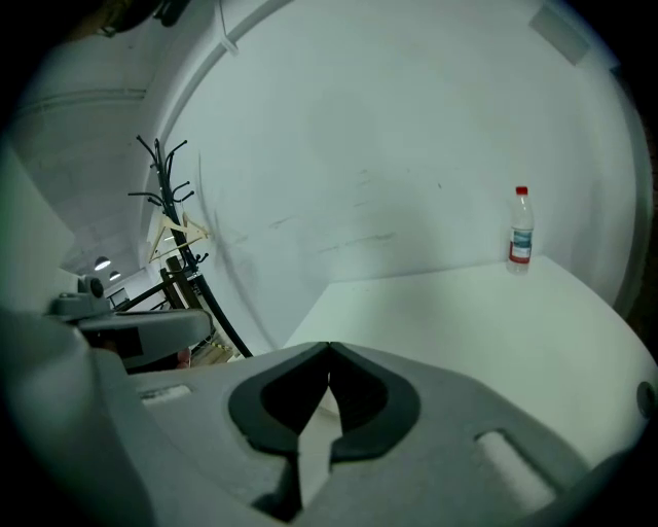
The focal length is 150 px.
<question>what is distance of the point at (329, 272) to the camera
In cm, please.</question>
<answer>Approximately 61.5 cm</answer>
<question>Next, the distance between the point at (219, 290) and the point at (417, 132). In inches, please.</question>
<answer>Approximately 58.9 in</answer>
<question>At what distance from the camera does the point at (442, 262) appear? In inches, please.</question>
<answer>Approximately 17.2 in</answer>
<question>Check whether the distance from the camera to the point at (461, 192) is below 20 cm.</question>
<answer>No</answer>
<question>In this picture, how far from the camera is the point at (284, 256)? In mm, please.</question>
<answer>Approximately 678 mm</answer>
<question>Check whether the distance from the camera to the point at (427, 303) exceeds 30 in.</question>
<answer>No</answer>
